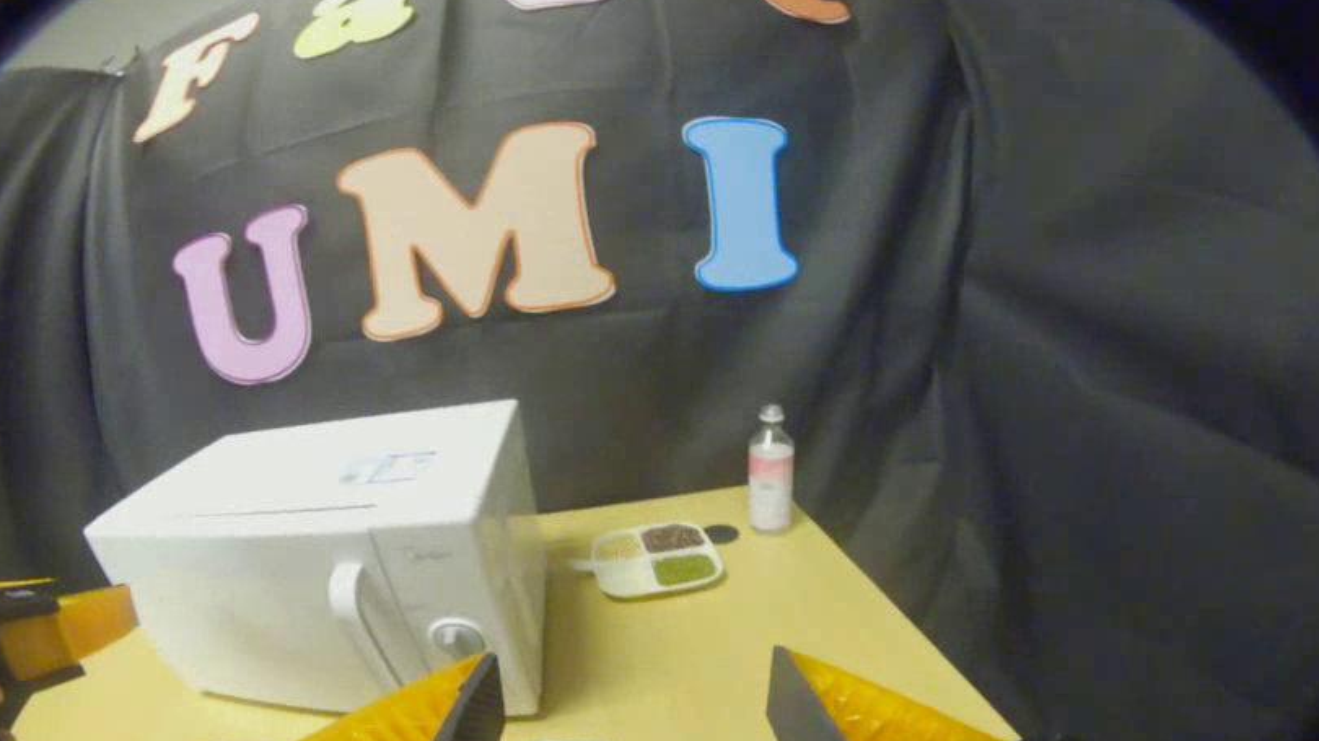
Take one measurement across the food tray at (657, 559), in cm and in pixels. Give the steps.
True size ≈ 16.7 cm
Edges: (587, 571), (716, 550)
Size in pixels = √((716 - 587)² + (571 - 550)²) = 131 px
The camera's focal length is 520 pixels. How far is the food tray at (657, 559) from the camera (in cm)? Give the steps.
Depth = focal length · true size / size in pixels = 520 · 16.7 / 131 = 66.3 cm
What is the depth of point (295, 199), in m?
0.595
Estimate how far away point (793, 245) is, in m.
0.698
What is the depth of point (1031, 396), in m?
0.602
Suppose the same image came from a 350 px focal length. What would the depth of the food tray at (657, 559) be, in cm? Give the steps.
Depth = focal length · true size / size in pixels = 350 · 16.7 / 131 = 44.6 cm
